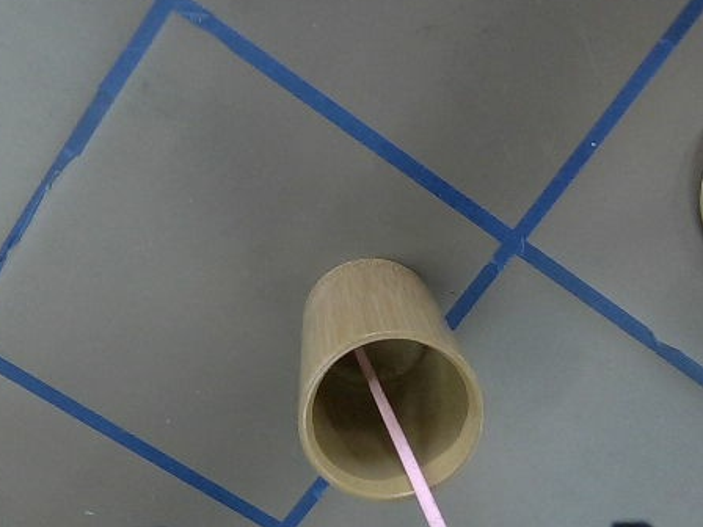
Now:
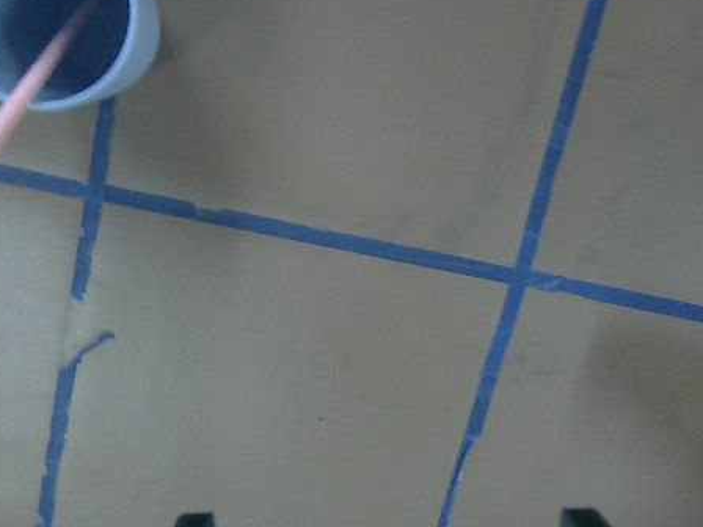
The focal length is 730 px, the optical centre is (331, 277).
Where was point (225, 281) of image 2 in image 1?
out of view
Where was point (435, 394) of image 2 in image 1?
[45, 89]
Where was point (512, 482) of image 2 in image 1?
[98, 220]
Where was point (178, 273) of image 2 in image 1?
out of view
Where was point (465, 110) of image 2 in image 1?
out of view
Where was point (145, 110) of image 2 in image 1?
out of view
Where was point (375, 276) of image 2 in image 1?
out of view
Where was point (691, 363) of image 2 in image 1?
[314, 165]
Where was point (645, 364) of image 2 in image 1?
[269, 148]
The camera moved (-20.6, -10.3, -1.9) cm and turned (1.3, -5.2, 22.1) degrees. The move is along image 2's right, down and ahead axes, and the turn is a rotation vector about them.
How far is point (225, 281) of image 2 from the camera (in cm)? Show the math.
Same point in image 1: out of view, so can't triangulate
Depth ≈ 41.3 cm
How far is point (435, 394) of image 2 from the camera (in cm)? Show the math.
Same point in image 1: (45, 89)
Lens distortion: small
Without the rotation = (45, 89) rotated by (-1.3, 5.2, -22.1) degrees = (74, 216)
Disparity in x = 74 - 435 = -361 px
Pixels from centre = 74 - 331 = -257 px
Depth = (focal length * move right - pixels from centre * move ahead) / disparity = (730 * (-20.6) - (-257) * (-1.9)) / (-361) = (-15038 - 488.3) / (-361) = -15526.3 / (-361) = 43.0 cm
